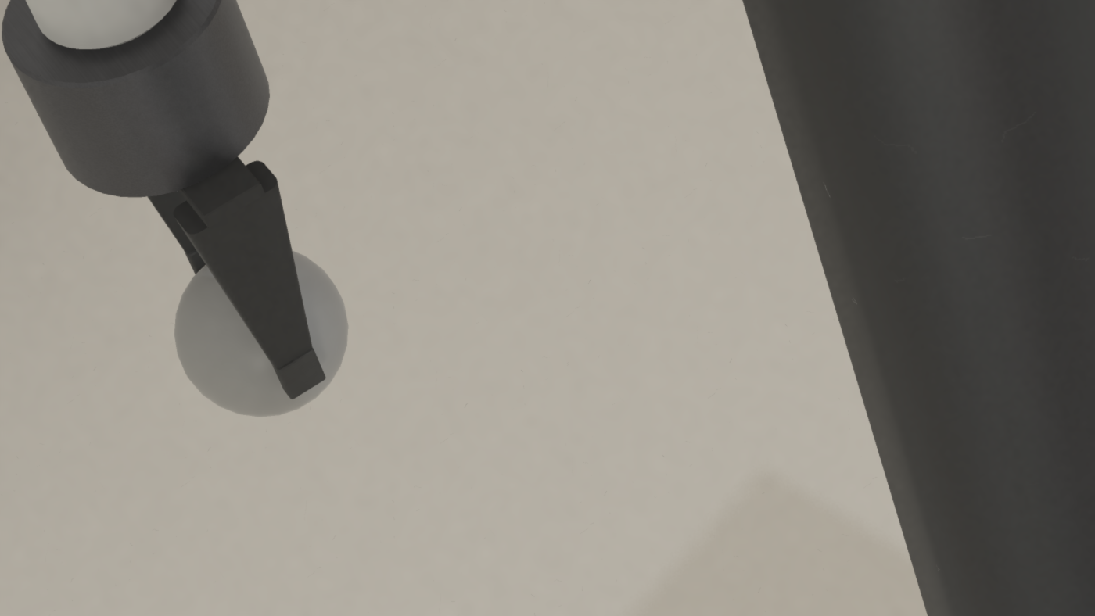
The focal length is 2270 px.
- Looking at this photo, is pixel 1081,398 farther from the camera than pixel 950,615? Reply YES or NO.
- NO.
- Can you tell how far pixel 820,284 is from the camera?
- Depth: 204.0 centimeters.
- Give the depth of pixel 19,159 relative to the camera.
- Maybe 238.0 centimeters.
- Pixel 839,303 — depth?
- Estimated at 48.8 centimeters.
- Pixel 910,195 is how far from the camera?
- I'd say 43.2 centimeters.
- What's the depth to pixel 508,285?
- Roughly 212.0 centimeters from the viewpoint.
- Straight-line distance, pixel 1081,398 to pixel 910,195?
- Around 7.1 centimeters, point to point.
- how far away is pixel 19,159 from pixel 950,615
- Looks like 195.7 centimeters.
